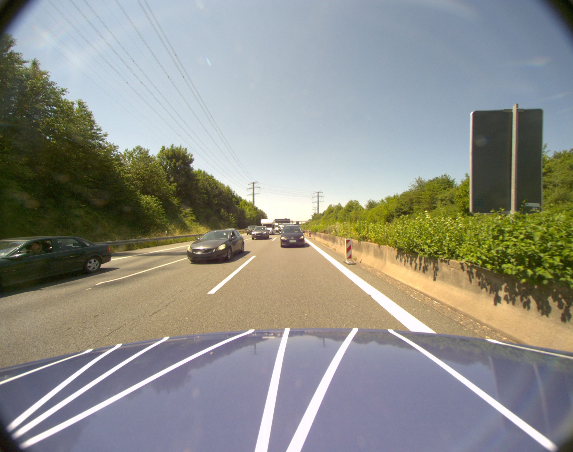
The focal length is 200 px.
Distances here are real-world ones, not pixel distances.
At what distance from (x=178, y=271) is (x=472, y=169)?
362 inches

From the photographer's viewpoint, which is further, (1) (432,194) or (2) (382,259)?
(1) (432,194)

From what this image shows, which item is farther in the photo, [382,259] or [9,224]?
[9,224]

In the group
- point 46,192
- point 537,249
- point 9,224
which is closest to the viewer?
point 537,249

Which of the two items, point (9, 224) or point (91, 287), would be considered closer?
point (91, 287)

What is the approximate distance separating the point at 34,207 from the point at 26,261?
1556 cm

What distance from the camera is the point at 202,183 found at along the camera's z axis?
1896 inches

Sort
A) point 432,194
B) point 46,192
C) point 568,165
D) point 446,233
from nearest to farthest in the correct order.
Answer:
point 446,233
point 46,192
point 568,165
point 432,194

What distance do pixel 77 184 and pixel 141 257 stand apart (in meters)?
11.3

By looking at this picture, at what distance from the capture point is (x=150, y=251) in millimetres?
15574

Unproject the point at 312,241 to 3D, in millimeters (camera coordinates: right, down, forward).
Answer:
(2457, 1301, 20129)

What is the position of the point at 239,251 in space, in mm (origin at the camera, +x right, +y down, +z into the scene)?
(-2682, 1310, 11298)

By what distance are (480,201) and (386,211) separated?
54480mm

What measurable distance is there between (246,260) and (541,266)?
9086 millimetres

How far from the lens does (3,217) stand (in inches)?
450

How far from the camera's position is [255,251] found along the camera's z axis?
13749mm

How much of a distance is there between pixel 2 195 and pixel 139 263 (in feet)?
32.7

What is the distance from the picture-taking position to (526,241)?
8.41ft

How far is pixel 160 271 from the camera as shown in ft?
26.1

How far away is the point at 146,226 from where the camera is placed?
23032mm

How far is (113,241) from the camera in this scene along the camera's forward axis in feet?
56.6

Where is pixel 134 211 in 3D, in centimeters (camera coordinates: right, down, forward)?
(-1768, -187, 2322)

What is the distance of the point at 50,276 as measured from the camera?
19.8 feet
